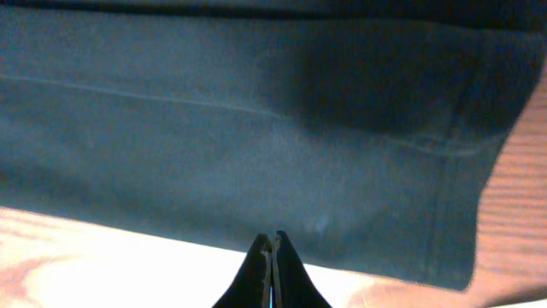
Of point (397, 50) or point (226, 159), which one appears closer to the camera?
point (397, 50)

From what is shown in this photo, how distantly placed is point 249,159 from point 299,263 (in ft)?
0.270

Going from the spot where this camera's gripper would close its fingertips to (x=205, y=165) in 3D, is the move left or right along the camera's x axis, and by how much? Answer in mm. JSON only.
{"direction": "left", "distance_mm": 36}

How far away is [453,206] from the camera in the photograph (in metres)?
0.140

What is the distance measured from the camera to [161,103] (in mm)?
144

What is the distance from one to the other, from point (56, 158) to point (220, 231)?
0.352 ft

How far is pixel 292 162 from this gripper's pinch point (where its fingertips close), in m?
0.059

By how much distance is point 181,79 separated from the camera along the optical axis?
0.453 ft

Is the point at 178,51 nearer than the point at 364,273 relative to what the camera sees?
Yes

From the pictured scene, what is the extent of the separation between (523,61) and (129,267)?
243mm

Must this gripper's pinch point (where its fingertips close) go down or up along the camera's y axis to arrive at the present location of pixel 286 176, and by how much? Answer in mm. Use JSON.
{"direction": "up", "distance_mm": 22}

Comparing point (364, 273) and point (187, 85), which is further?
point (364, 273)

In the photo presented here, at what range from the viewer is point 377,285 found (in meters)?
0.163

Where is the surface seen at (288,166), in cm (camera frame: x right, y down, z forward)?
(0.9, 0.7, 14.5)

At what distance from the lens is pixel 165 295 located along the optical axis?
19.1cm

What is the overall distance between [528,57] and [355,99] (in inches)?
2.76

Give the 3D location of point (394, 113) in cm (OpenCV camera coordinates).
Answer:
(5.7, -1.8, 12.9)

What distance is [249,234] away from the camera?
16.3 centimetres

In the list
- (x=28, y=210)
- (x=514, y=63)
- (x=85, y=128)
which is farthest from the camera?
(x=28, y=210)

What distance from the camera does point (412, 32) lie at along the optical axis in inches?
4.61

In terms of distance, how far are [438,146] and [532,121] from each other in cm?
3.9

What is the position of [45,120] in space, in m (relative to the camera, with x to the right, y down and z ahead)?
(-0.129, -0.019, 0.157)

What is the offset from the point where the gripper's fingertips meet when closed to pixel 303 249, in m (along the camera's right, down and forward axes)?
(0.019, 0.021, 0.066)

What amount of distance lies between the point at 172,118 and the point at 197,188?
1.64 inches

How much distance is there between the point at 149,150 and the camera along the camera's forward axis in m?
0.154

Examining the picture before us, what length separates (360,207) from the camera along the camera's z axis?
148 mm

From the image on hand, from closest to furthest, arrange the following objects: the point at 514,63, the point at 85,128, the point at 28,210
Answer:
the point at 514,63
the point at 85,128
the point at 28,210
